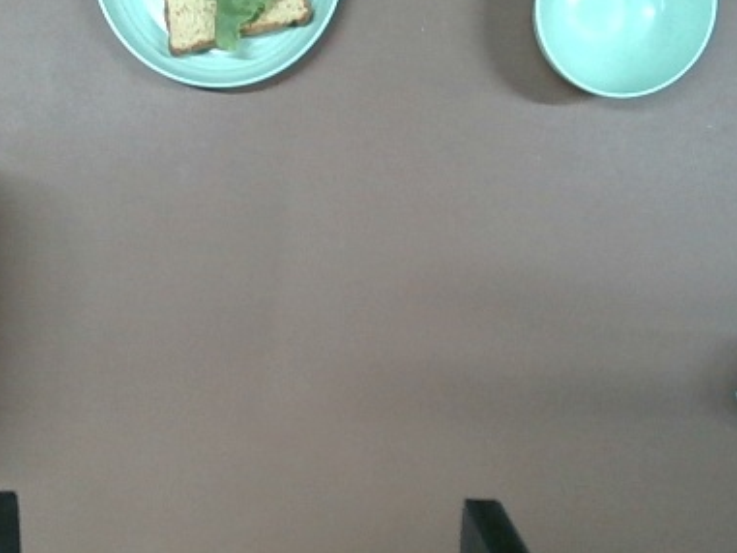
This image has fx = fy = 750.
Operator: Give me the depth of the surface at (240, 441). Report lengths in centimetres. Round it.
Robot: 65 centimetres
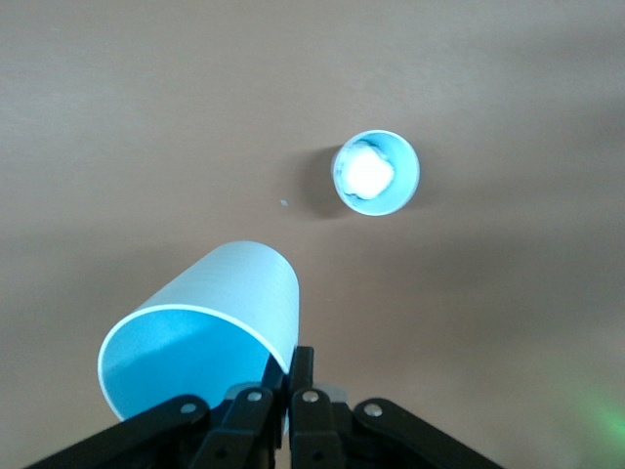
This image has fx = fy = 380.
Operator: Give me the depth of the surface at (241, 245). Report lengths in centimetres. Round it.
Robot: 21 centimetres
